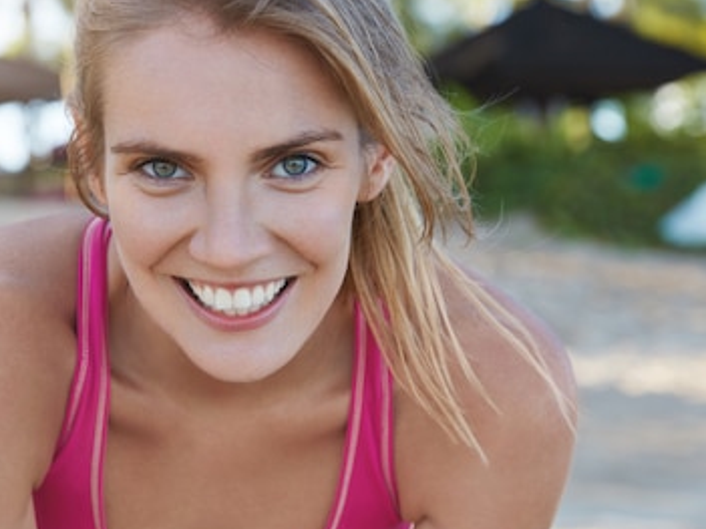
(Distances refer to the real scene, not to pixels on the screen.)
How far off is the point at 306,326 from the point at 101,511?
35cm

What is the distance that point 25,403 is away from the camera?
161 centimetres

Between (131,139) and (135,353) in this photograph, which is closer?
(131,139)

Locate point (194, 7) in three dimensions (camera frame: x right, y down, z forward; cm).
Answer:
(-16, -25, 148)

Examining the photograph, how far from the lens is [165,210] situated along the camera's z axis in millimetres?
1514

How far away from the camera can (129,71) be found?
1503 mm

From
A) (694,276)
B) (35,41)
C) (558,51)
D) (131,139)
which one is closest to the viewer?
(131,139)

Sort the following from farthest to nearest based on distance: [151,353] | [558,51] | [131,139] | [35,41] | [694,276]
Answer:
[35,41] > [558,51] > [694,276] > [151,353] > [131,139]

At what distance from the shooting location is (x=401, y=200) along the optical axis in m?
1.71

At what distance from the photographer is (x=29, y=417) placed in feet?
5.29

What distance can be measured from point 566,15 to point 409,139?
14028 mm

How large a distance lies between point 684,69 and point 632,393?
804cm

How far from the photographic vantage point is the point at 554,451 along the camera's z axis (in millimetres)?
1751

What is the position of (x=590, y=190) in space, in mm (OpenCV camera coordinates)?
(2262, -708, 14468)

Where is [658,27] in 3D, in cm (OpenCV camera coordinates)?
(753, -585, 3761)

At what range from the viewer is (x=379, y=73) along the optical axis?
5.08 ft

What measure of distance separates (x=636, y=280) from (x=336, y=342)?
33.8 ft

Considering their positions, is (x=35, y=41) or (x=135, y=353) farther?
(x=35, y=41)

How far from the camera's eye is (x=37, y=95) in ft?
64.3

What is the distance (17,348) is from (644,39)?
47.7ft

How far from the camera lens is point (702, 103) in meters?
16.5

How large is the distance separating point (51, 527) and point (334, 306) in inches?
16.9

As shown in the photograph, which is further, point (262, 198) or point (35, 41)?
point (35, 41)
